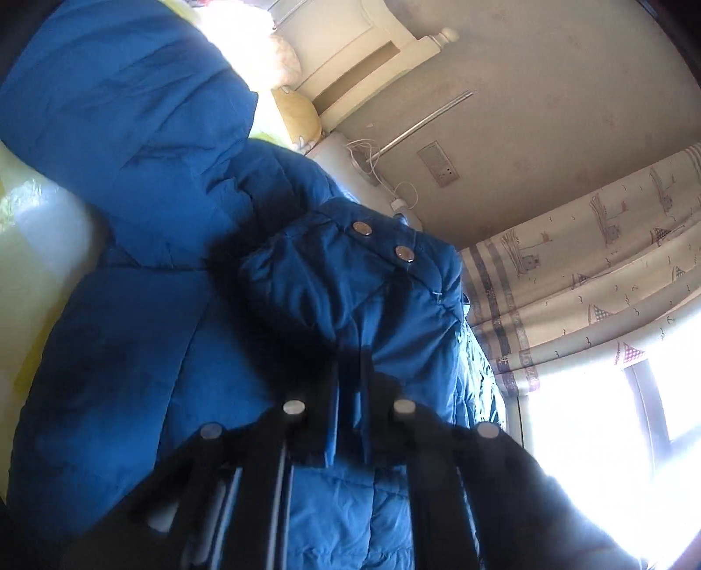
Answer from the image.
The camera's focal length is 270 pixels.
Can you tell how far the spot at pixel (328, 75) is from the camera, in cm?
The camera is 66.9 cm from the spot at pixel (328, 75).

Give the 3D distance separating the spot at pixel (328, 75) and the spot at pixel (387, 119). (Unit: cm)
I get 25.1 cm.

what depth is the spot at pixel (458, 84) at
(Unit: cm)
Depth: 64.9 cm.

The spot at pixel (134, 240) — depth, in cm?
Somewhere near 10.0 cm.

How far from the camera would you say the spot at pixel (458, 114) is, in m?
0.727 m, roughly.

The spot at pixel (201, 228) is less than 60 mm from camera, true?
No.

